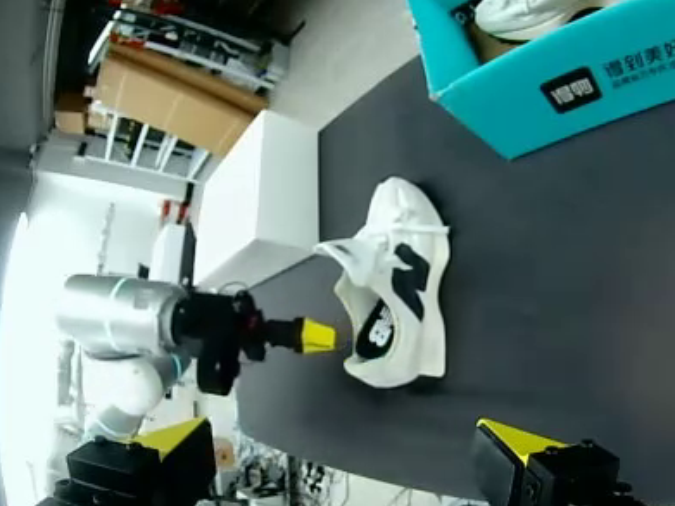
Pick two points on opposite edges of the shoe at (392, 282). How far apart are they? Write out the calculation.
Physical size ≈ 14.0 cm
Edges: (339, 296), (444, 270)
Size in pixels = √((444 − 339)² + (296 − 270)²) = 108 px
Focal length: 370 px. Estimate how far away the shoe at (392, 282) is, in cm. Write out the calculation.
Distance from the camera = focal length × physical size / size in pixels = 370 × 14.0 / 108 = 48.0 cm
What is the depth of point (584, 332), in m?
0.315
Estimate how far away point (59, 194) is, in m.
3.703
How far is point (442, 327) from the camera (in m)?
0.460
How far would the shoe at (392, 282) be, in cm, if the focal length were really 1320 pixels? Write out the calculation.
Distance from the camera = focal length × physical size / size in pixels = 1320 × 14.0 / 108 = 171.1 cm
